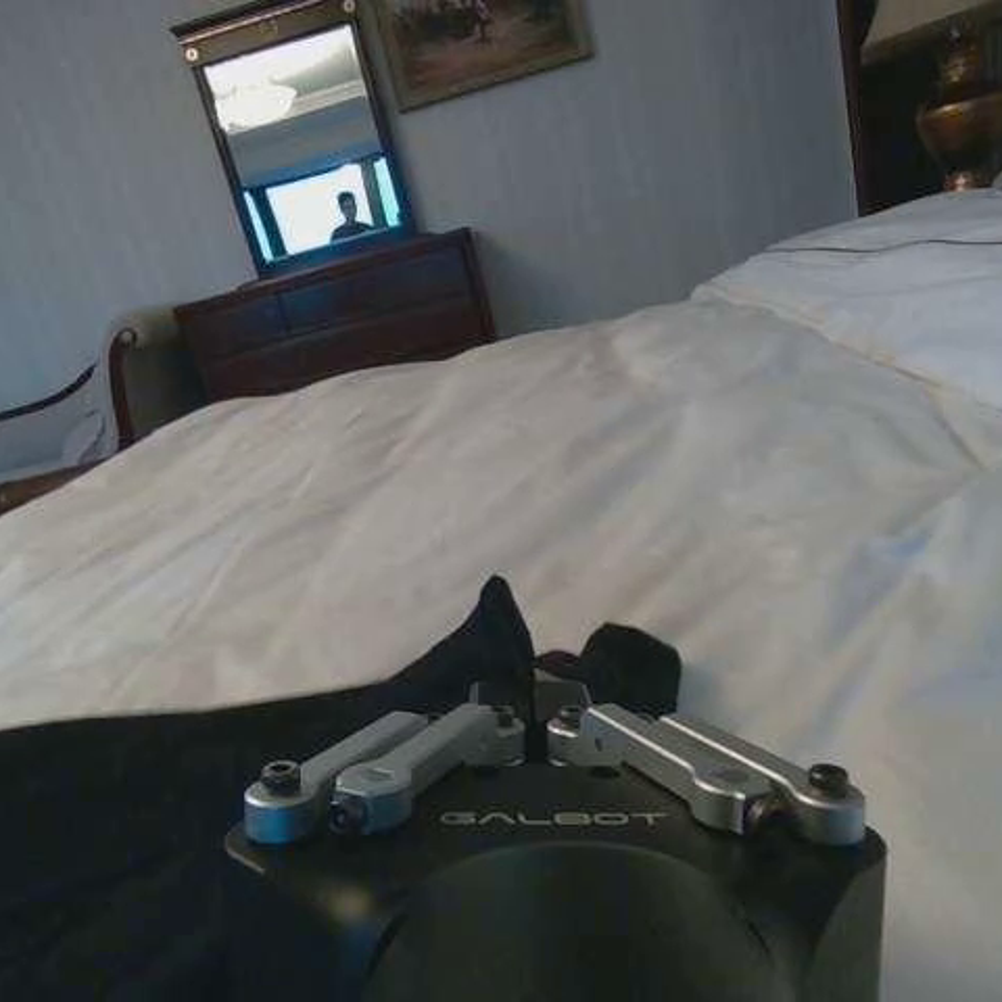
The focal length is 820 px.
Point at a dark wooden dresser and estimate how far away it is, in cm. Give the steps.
Position in the image: (403, 301)
Edge pixels: (196, 364), (483, 282)
Apparent span = sqrt((483 - 196)^2 + (364 - 282)^2) = 298 px
True span ≈ 113.4 cm
Depth = focal length * true span / apparent span = 820 * 113.4 / 298 = 312.0 cm
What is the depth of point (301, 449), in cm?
98.1
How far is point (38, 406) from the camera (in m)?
3.595
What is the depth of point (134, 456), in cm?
131.0
